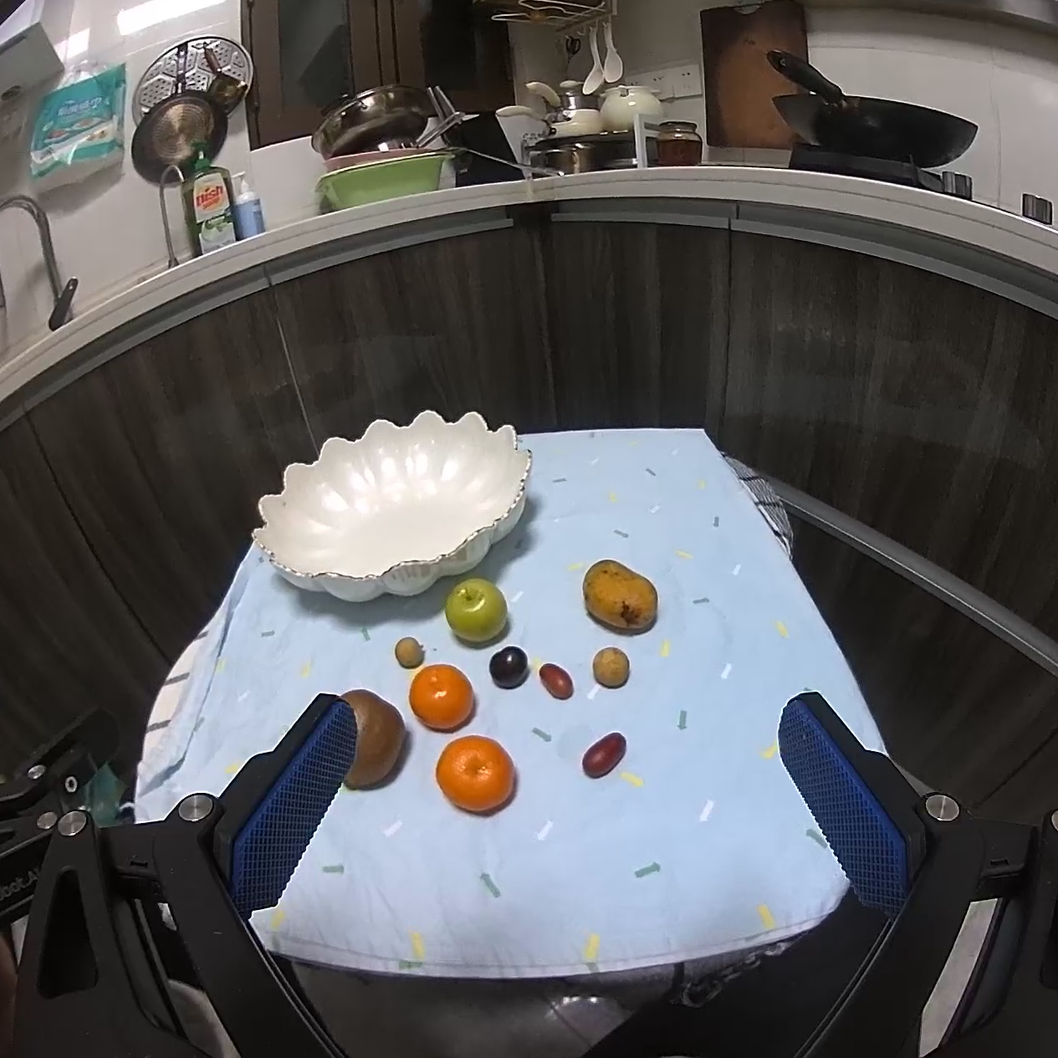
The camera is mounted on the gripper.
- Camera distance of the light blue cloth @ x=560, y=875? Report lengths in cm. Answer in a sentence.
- The depth of the light blue cloth @ x=560, y=875 is 24.9 centimeters.
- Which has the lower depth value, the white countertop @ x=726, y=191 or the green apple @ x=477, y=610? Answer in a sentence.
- Out of the white countertop @ x=726, y=191 and the green apple @ x=477, y=610, closest to the camera is the green apple.
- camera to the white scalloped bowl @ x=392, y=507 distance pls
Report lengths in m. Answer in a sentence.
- The camera is separated from the white scalloped bowl @ x=392, y=507 by 0.553 meters.
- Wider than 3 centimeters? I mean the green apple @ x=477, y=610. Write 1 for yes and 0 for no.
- 1
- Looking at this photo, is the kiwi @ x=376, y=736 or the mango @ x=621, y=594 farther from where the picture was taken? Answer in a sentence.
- Between the kiwi @ x=376, y=736 and the mango @ x=621, y=594, the one lying at greater depth is the mango.
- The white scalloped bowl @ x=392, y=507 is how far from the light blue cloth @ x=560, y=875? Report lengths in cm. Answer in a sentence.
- The actual distance between the light blue cloth @ x=560, y=875 and the white scalloped bowl @ x=392, y=507 is close to 42.6 centimeters.
